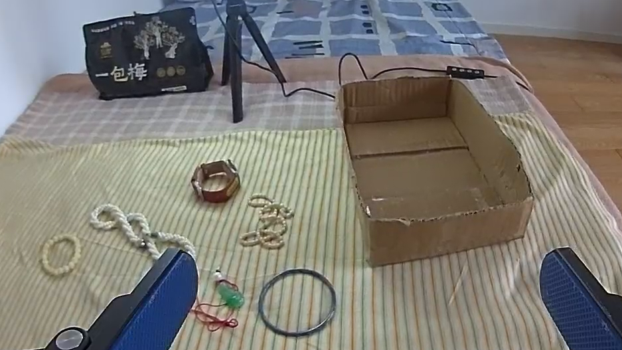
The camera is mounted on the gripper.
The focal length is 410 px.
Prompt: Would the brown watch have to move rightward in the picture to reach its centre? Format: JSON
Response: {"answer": "yes"}

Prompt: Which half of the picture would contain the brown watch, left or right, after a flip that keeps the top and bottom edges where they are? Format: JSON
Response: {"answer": "right"}

